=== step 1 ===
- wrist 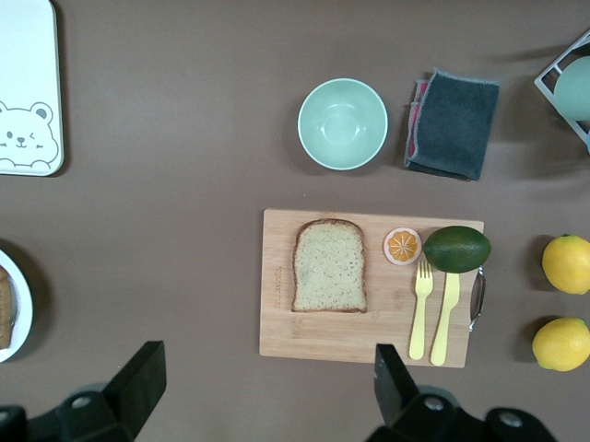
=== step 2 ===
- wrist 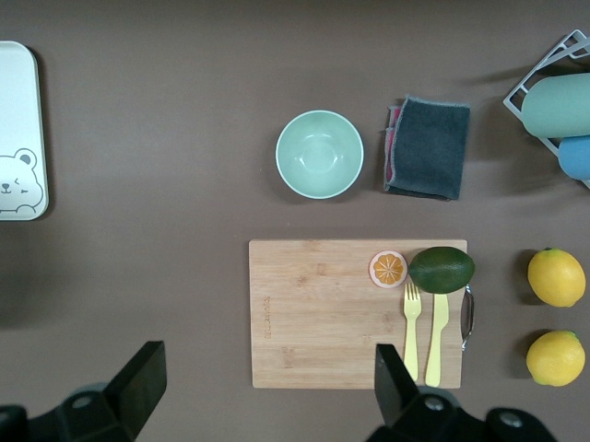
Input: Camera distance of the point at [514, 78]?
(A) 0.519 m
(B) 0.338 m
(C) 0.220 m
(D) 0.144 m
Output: A
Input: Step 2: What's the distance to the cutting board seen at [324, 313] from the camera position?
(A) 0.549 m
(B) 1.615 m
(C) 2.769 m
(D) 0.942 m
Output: A
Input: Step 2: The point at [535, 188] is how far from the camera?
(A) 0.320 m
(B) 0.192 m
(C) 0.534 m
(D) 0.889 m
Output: C
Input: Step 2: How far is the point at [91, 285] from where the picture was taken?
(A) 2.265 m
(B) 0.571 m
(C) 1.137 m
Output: B
